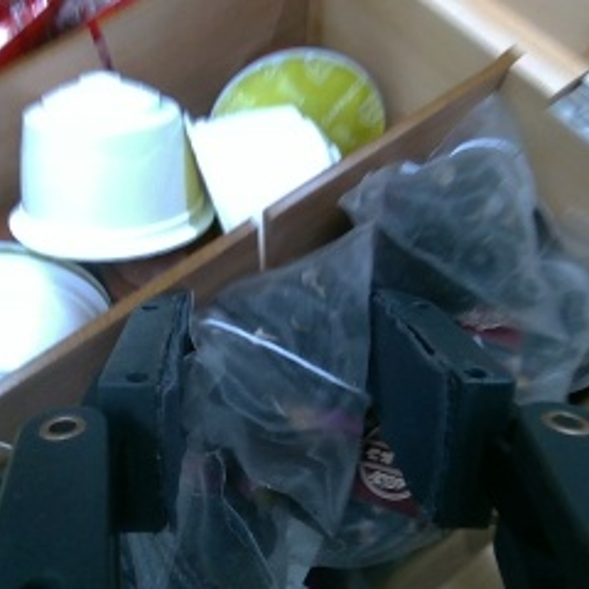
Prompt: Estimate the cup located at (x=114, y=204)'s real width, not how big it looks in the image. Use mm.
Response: ~40 mm

